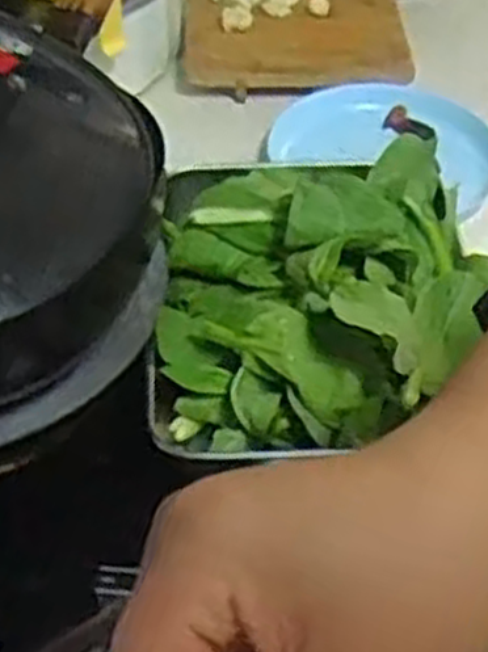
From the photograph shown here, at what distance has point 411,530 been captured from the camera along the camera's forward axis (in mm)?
232

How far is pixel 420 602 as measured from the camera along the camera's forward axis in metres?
0.225

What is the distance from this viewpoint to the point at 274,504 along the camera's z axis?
22.7 centimetres

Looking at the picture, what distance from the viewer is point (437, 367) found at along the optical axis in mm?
589

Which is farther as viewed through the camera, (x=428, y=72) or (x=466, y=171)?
(x=428, y=72)

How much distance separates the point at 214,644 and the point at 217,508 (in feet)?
0.092

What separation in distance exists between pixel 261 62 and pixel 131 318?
341 millimetres

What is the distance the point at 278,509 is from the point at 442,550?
0.126 ft

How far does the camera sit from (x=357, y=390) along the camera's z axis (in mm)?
558

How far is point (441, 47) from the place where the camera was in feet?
3.350

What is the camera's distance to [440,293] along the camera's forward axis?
62.7 cm

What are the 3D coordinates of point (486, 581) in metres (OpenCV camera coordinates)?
(0.054, 0.057, 0.231)

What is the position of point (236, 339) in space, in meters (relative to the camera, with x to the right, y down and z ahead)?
(-0.004, 0.007, 0.575)

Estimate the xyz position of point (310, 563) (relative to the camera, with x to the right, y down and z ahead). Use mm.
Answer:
(14, 50, 223)

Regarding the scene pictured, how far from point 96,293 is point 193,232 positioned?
0.266 feet

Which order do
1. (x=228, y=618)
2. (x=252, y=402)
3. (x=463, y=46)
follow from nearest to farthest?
(x=228, y=618) < (x=252, y=402) < (x=463, y=46)

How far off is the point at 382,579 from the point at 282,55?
0.681 m

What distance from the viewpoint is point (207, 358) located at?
0.600 metres

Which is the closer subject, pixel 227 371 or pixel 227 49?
pixel 227 371

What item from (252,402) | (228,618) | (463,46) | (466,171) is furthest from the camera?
(463,46)

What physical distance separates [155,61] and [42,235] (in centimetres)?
26.1

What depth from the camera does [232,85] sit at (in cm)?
85.3

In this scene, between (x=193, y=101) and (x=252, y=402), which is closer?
(x=252, y=402)
